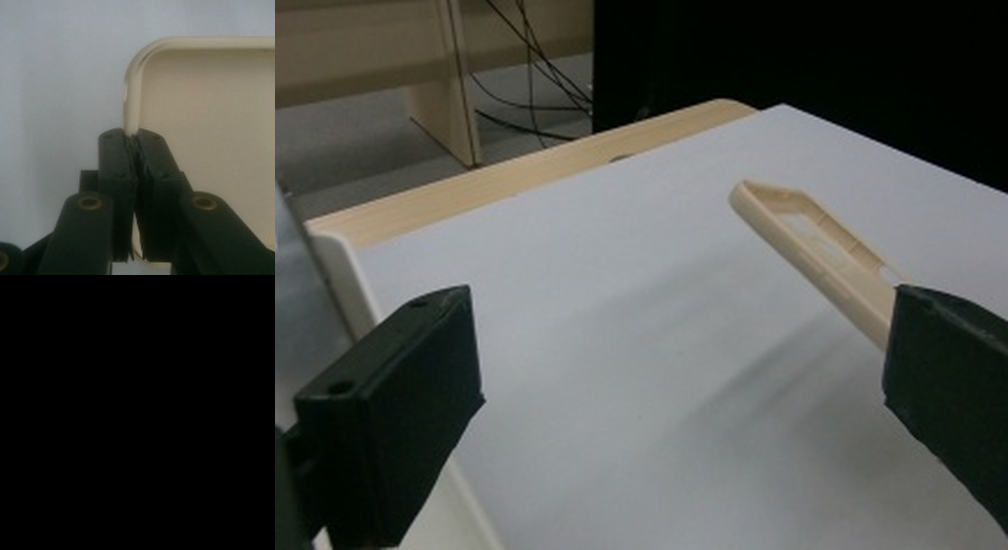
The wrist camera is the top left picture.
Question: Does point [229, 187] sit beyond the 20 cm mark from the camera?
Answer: no

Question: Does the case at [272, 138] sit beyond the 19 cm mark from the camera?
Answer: no

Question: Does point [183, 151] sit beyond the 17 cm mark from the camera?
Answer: no

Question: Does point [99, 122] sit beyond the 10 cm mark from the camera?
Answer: yes

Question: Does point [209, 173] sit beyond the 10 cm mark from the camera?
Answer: yes

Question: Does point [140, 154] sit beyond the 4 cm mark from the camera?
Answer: yes

